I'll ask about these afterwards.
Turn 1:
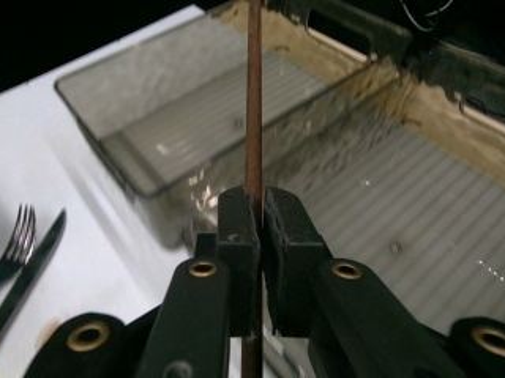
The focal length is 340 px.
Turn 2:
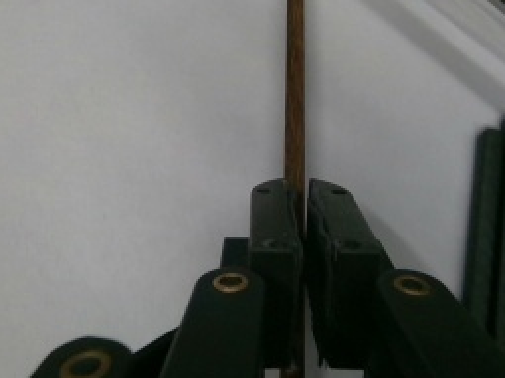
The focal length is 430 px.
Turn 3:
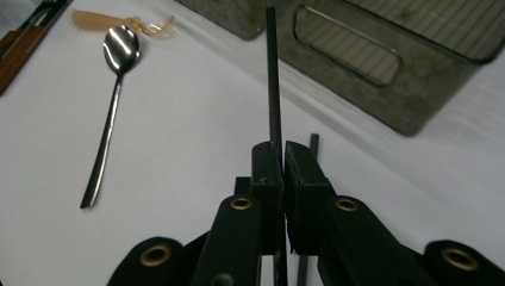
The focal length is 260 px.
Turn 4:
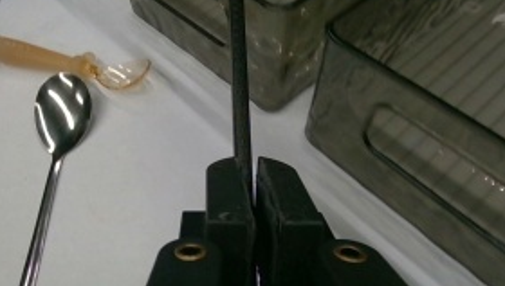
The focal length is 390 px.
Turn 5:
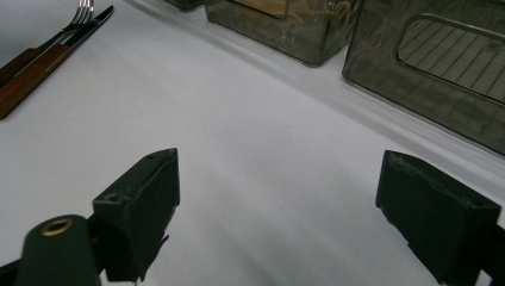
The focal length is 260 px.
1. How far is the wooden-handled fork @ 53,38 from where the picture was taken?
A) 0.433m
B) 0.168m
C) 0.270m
C
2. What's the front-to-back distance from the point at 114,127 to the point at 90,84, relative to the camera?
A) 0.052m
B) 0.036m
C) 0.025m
B
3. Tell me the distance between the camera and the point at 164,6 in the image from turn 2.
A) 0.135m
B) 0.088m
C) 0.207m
A
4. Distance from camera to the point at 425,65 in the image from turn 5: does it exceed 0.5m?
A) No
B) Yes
A
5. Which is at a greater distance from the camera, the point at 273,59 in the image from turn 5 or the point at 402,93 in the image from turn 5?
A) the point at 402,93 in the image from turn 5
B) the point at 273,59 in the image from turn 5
B
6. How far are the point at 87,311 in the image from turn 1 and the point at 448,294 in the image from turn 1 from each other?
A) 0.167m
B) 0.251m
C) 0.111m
B
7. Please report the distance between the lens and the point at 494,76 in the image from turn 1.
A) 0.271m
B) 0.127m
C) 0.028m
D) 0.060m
A
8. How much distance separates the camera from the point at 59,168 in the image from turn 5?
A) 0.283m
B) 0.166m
B
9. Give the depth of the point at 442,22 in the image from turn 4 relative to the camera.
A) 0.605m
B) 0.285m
B
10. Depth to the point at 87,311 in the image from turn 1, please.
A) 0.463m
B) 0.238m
B
